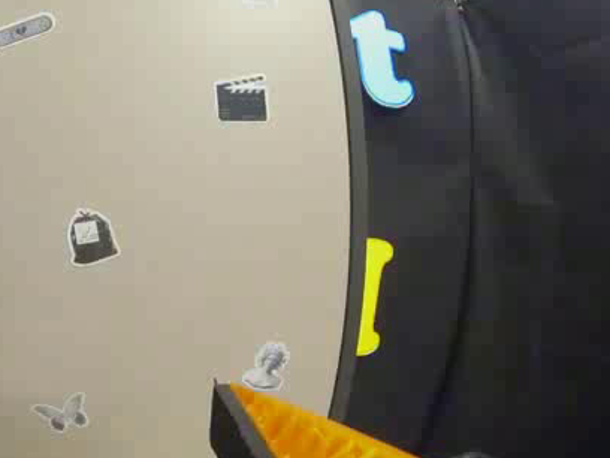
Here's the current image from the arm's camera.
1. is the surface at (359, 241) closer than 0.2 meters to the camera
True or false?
false
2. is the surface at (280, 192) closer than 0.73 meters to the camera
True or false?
true
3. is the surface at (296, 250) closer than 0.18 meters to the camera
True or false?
false
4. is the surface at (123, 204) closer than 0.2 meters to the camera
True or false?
false
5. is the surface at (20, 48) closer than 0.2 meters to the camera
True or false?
false
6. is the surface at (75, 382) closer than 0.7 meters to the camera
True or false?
true
